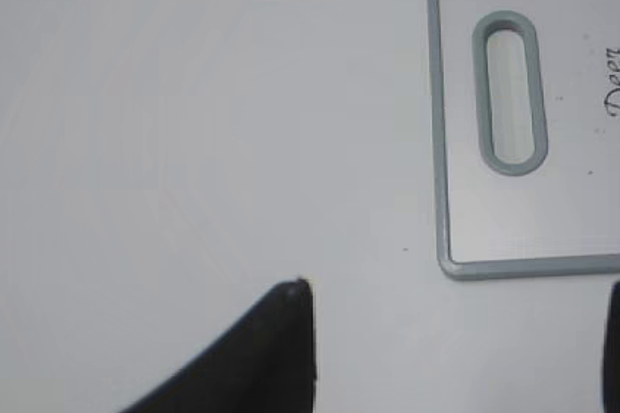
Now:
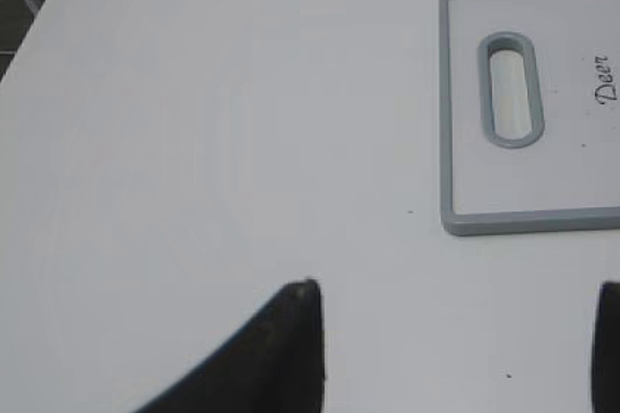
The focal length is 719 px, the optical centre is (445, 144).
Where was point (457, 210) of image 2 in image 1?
[454, 253]
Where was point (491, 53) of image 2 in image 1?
[488, 37]
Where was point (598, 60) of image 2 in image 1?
[610, 54]
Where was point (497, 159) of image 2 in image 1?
[496, 189]
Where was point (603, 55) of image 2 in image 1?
[615, 46]
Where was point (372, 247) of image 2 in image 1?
[366, 297]
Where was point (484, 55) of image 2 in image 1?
[480, 43]
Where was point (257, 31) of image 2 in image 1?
[220, 1]
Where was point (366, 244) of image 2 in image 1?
[360, 293]
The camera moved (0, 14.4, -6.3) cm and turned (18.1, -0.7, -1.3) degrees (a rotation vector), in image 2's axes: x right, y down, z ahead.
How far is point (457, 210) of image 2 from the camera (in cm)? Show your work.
In image 1: (454, 253)
Lens distortion: small
With the camera's turn undone = (454, 253) rotated by (-18.1, 0.7, 1.3) degrees = (459, 506)
Shift in y = 506 − 210 = 296 px
Pixels from centre = 506 − 144 = 362 px
Depth = (focal length × move down − pixels from centre × move ahead) ÷ shift = (719 × 14.4 − 362 × (-6.3)) ÷ 296 = (10353.6 − (-2280.6)) ÷ 296 = 12634.2 ÷ 296 = 42.7 cm
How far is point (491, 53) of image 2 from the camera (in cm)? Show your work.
In image 1: (488, 37)
Lens distortion: small
With the camera's turn undone = (488, 37) rotated by (-18.1, 0.7, 1.3) degrees = (497, 267)
Shift in y = 267 − 53 = 214 px
Pixels from centre = 267 − 144 = 123 px
Depth = (focal length × move down − pixels from centre × move ahead) ÷ shift = (719 × 14.4 − 123 × (-6.3)) ÷ 214 = (10353.6 − (-774.9)) ÷ 214 = 11128.5 ÷ 214 = 52.0 cm
